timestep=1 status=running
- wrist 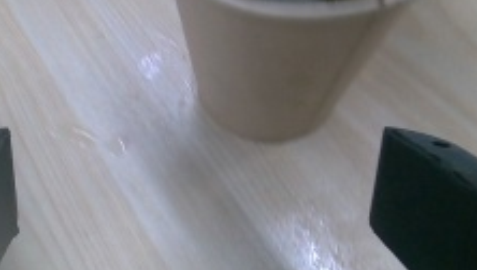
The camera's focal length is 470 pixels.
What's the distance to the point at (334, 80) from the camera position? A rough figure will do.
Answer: 0.13 metres, roughly.
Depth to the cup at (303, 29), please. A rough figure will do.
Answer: Estimated at 0.10 metres.
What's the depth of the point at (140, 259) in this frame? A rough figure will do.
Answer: I'd estimate 0.15 metres.
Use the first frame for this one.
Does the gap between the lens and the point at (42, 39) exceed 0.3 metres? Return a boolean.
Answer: False
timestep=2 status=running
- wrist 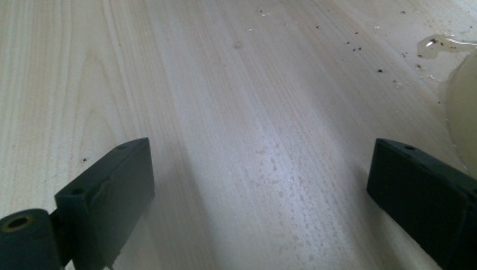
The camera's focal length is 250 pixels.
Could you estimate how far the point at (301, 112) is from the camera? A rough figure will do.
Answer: About 0.12 metres.
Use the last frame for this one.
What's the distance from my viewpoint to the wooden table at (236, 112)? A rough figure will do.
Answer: The wooden table at (236, 112) sits about 0.12 metres away.
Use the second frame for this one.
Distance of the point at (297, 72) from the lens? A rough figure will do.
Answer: Somewhere near 0.13 metres.
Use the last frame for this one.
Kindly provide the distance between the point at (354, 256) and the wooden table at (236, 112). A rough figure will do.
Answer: Around 0.08 metres, point to point.
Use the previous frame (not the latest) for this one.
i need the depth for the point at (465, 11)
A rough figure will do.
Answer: Roughly 0.21 metres from the viewpoint.
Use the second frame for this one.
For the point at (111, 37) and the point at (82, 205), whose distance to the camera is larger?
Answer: Looks like the point at (111, 37).
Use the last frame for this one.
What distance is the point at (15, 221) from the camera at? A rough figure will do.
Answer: Looks like 0.05 metres.
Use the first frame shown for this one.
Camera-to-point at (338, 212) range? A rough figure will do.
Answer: That's 0.17 metres.
